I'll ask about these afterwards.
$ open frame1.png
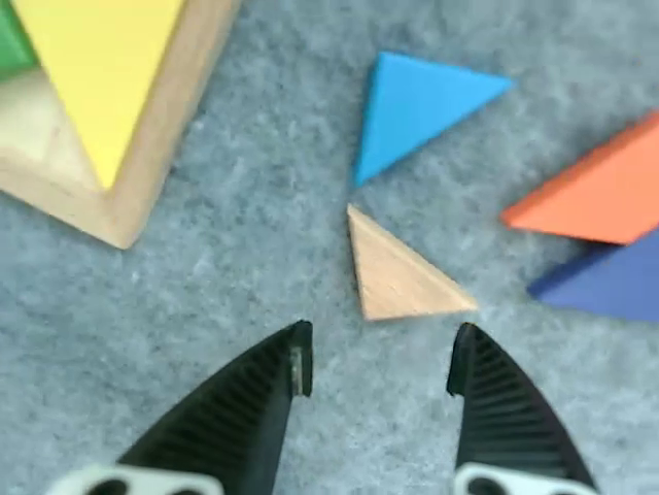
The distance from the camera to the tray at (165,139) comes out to 0.120 m.
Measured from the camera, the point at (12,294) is 0.146 m away.
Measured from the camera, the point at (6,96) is 0.122 m away.
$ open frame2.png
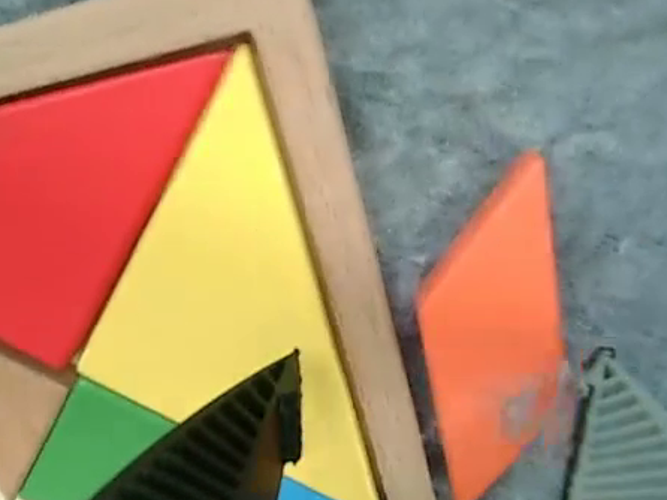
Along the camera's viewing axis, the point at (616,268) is 0.125 m out.
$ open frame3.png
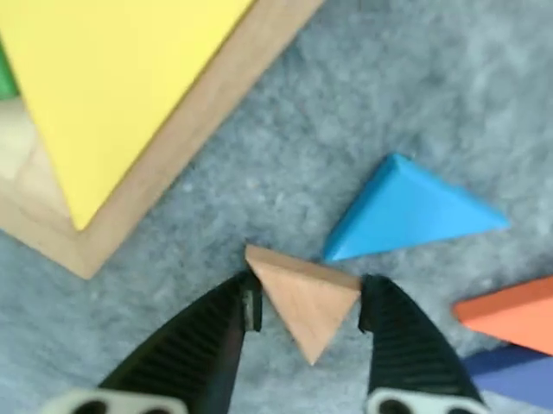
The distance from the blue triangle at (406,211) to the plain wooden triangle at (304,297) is 0.038 m.
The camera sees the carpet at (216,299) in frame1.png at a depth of 0.145 m.
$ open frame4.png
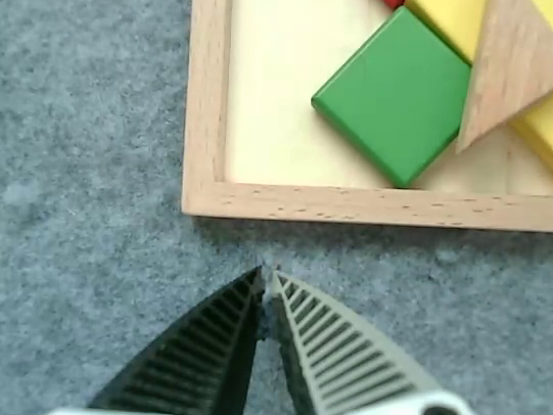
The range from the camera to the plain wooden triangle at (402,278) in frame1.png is 0.133 m.
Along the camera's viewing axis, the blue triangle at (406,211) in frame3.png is 0.095 m out.
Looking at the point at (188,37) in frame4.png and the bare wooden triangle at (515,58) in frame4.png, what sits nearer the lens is the bare wooden triangle at (515,58) in frame4.png.
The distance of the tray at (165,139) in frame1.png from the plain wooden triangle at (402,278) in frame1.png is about 0.074 m.
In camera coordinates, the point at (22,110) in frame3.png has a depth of 0.093 m.
